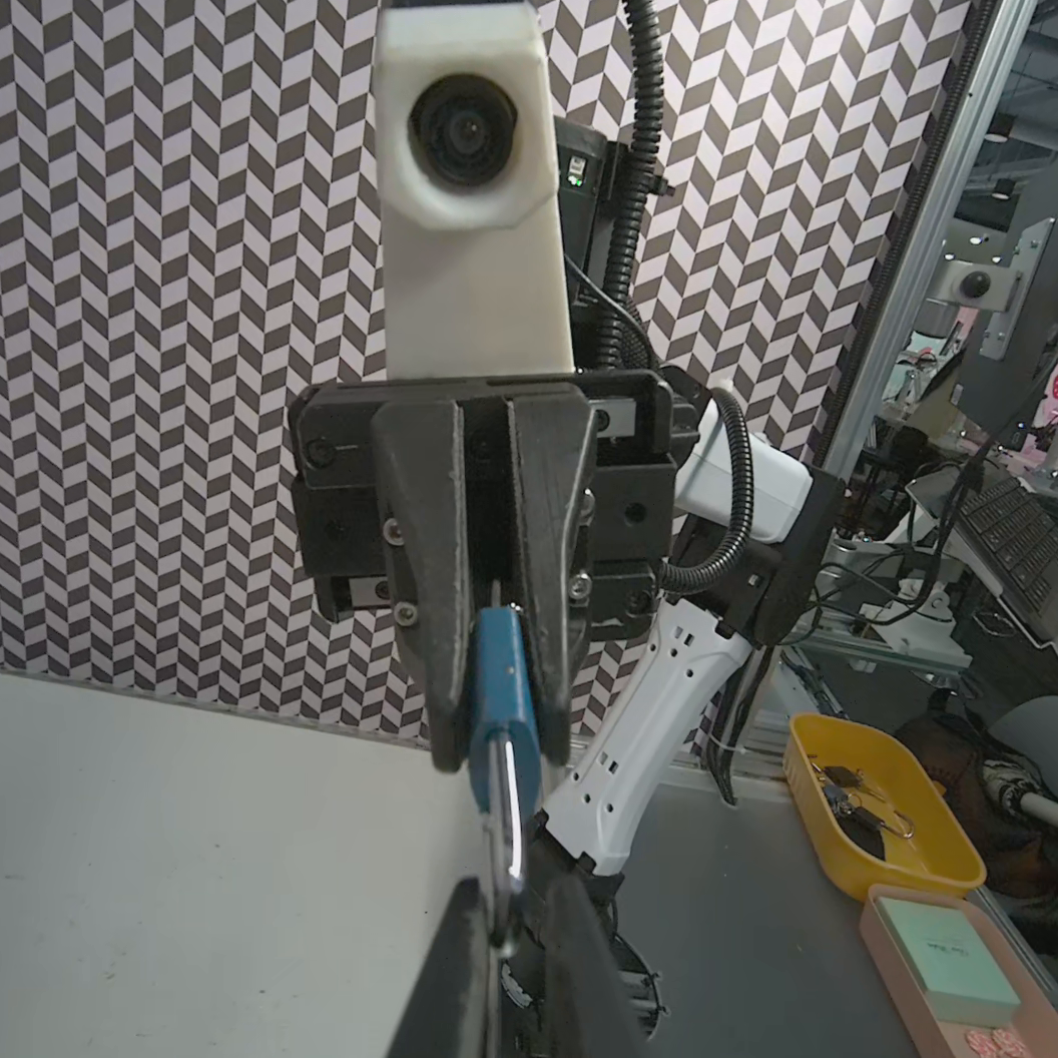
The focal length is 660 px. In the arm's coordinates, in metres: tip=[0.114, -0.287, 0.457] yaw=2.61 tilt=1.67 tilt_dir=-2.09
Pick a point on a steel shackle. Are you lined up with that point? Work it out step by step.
Steel shackle: pixel (505, 807)
Going straight down, the gripper lands at: (507, 919)
Offset right in the picture ≈ -0.004 m
Offset up in the picture ≈ 0.006 m
Picture right, in the arm's axes = (cos(yaw), sin(yaw)) = (cos(2.61), sin(2.61)) = (-0.862, 0.507)
Picture up, in the arm's axes = (-sin(yaw), cos(yaw)) = (-0.507, -0.862)
Move = offset right · picture right + offset up · picture up = -0.004 · (-0.862, 0.507) + 0.006 · (-0.507, -0.862) = (0.000, -0.007) m
Target = tip + move = (0.114, -0.287) + (0.000, -0.007) = (0.114, -0.294) m
Distance to move = √(0.000² + (-0.007)²) = 0.007 m
Lined up (within 0.02 m)? 0.007 < 0.02, so yes
